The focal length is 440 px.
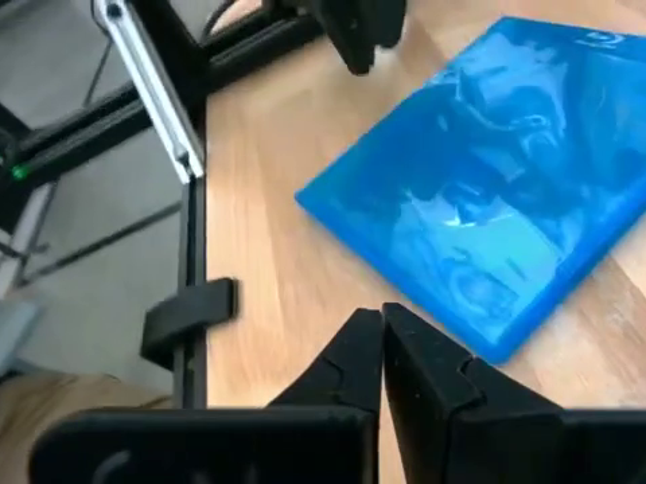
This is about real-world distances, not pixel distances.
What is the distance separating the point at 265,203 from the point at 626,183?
7.33 inches

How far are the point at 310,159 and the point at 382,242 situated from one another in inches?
4.01

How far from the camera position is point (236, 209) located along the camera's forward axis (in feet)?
0.918

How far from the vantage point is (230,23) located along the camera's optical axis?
0.409 metres

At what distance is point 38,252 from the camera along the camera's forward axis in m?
2.143

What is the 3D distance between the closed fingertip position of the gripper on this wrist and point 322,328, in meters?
0.096

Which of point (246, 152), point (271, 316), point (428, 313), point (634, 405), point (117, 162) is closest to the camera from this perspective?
point (634, 405)

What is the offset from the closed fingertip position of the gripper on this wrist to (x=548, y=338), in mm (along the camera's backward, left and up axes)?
(-48, -69, -16)

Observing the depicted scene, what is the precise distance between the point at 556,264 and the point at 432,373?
115 millimetres

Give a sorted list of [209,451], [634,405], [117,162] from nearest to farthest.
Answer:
[209,451]
[634,405]
[117,162]

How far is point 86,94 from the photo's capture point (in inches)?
117.32

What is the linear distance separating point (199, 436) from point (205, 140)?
34.0 centimetres

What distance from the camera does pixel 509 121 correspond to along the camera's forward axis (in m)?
0.207

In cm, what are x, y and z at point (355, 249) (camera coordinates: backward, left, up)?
(-20.4, -1.6, -0.4)

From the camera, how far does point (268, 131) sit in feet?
1.036

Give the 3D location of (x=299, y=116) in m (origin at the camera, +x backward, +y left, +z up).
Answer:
(-0.311, 0.016, 0.089)

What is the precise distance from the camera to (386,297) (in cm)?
19.5

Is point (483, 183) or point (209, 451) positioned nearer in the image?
point (209, 451)

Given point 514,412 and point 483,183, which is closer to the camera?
point 514,412

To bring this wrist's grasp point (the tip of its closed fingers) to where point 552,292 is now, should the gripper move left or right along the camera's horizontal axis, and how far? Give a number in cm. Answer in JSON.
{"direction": "right", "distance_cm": 7.1}

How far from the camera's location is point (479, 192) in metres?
0.190

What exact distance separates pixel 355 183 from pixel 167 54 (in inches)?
8.87

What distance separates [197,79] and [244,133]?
90 millimetres

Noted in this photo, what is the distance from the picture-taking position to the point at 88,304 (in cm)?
172.4

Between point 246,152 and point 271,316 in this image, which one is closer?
point 271,316

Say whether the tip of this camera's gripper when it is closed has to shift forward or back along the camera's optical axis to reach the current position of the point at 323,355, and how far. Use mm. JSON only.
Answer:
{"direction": "back", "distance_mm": 34}

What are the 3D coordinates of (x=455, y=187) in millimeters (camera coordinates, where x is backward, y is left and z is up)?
(-197, -61, 25)
